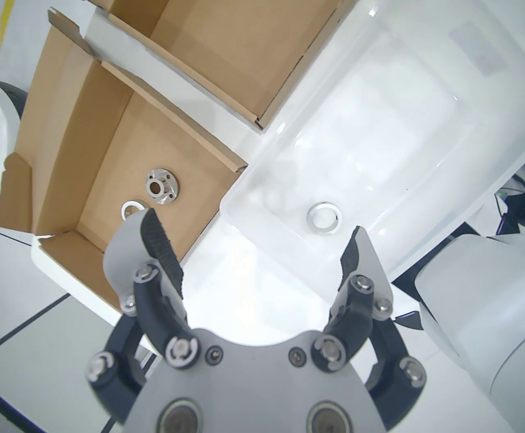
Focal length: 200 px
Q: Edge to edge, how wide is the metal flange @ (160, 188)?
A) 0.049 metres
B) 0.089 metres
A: A
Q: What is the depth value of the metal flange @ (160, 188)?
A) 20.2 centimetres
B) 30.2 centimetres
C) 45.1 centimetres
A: B
